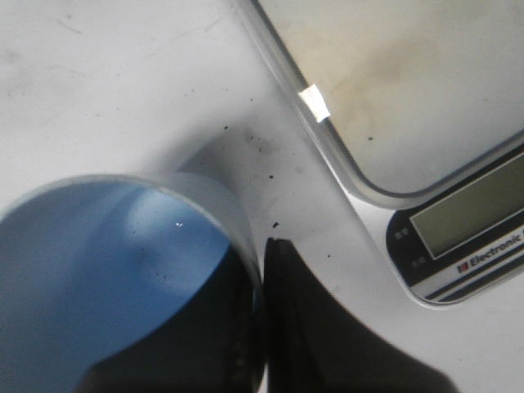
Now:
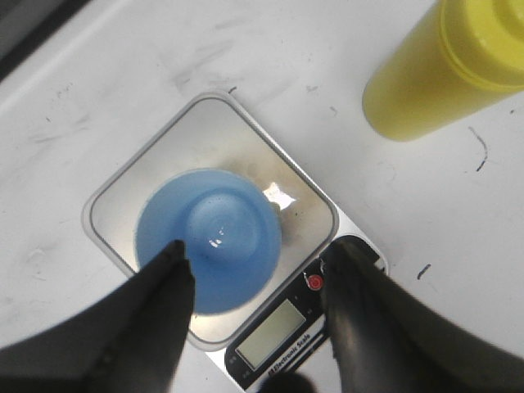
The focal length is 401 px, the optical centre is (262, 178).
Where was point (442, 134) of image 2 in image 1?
out of view
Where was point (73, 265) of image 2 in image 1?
[133, 17]
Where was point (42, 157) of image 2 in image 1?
out of view
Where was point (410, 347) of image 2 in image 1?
on the gripper
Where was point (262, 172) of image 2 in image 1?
out of view
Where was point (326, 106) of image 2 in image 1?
out of view
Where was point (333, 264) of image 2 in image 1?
on the gripper
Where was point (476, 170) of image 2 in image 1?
out of view
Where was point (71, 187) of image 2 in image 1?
out of view
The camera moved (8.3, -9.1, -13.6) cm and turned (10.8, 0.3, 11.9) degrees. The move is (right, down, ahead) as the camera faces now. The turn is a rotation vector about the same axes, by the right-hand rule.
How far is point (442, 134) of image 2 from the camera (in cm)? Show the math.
Match in image 1: out of view, so can't triangulate
Estimated depth ~ 32.4 cm
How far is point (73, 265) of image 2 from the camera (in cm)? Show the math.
Match in image 1: (133, 17)
Lens distortion: small
Corrected for the turn = (133, 17) rotated by (-10.8, -0.3, -11.9) degrees = (116, 127)
Parallax in y = 127 - 265 = -138 px
Pixels from centre = 127 - 178 = -51 px
Depth = (focal length * move down - pixels from centre * move ahead) / parallax = (401 * (-9.1) - (-51) * (-13.6)) / (-138) = (-3649.1 - 693.6) / (-138) = -4342.7 / (-138) = 31.5 cm
